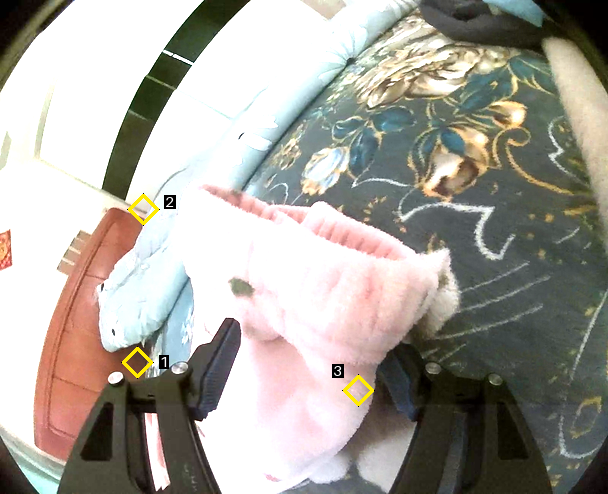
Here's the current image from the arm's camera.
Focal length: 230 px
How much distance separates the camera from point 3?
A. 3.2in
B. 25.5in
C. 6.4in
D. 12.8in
A
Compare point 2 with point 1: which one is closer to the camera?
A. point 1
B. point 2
A
